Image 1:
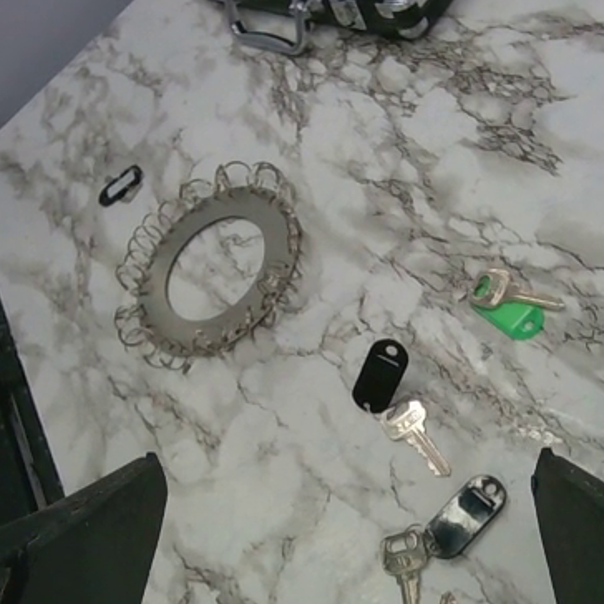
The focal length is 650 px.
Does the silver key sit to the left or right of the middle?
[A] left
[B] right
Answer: [B] right
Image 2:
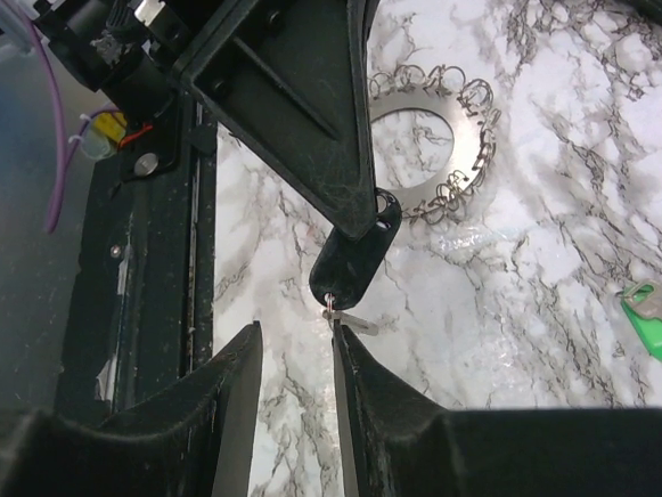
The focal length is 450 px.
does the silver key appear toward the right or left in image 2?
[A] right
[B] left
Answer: [A] right
